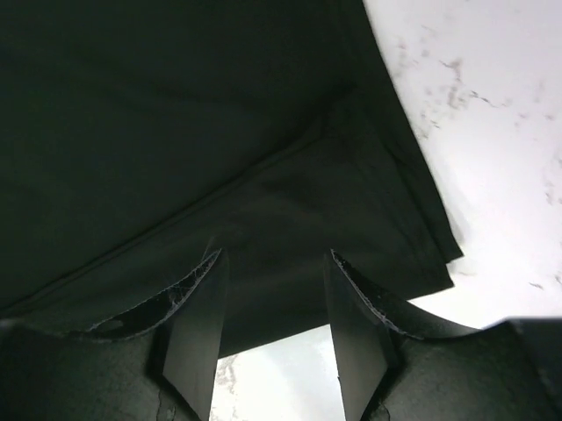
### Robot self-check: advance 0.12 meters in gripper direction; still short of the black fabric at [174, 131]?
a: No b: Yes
a

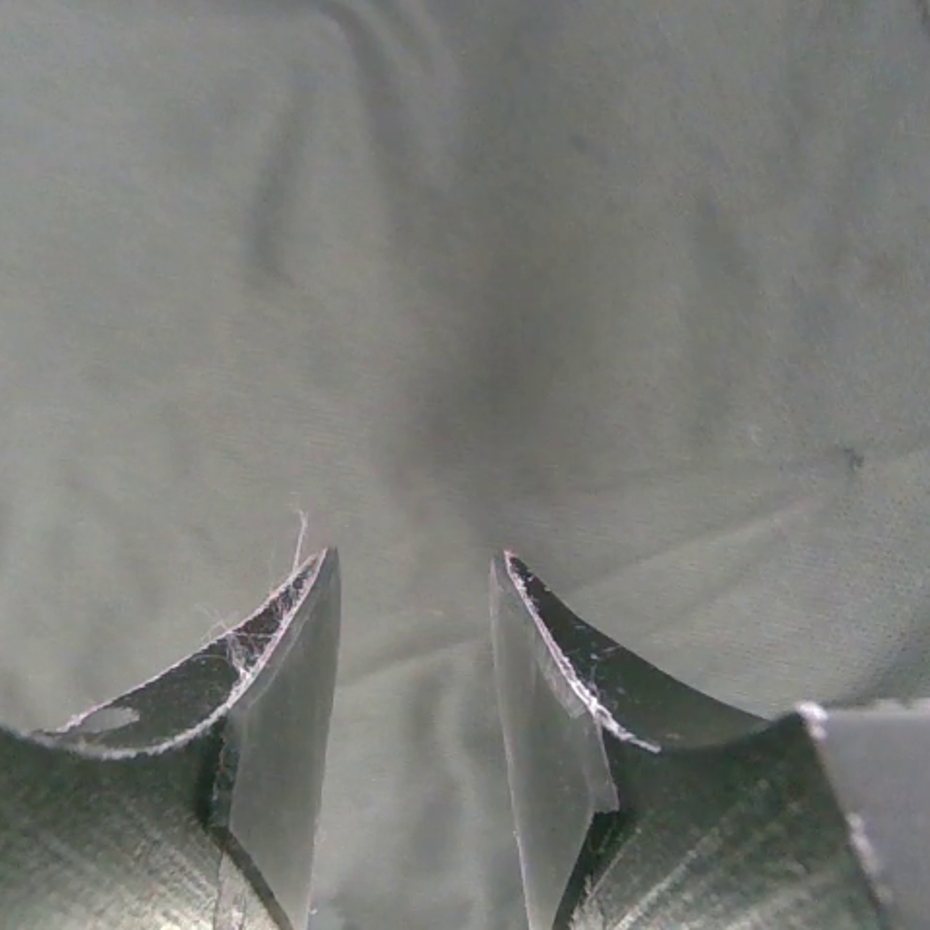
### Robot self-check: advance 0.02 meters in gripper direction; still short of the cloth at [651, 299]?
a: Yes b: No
a

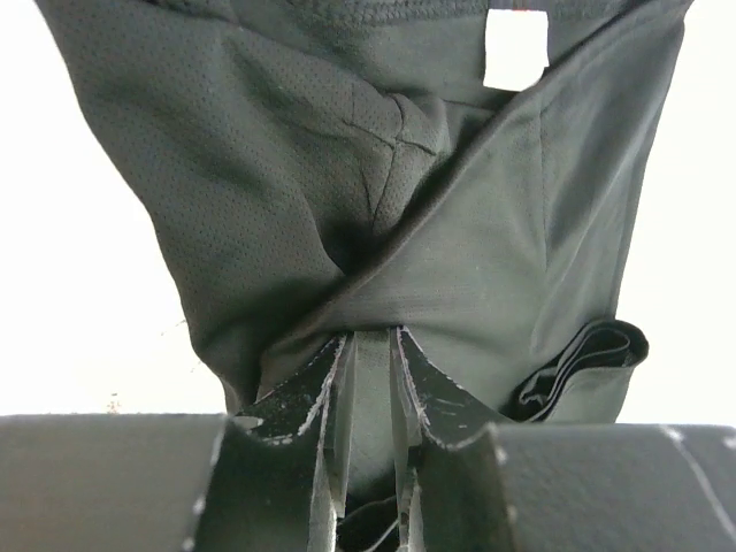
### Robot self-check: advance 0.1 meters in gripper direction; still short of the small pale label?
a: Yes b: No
b

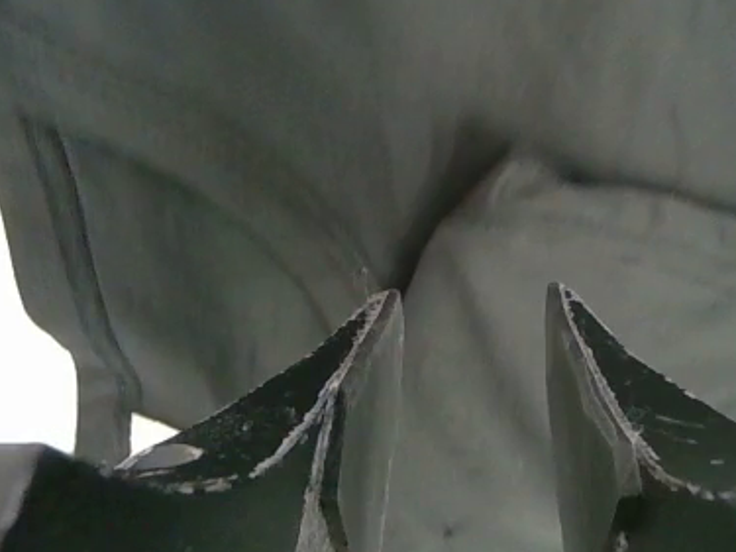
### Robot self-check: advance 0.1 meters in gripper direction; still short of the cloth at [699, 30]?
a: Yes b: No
b

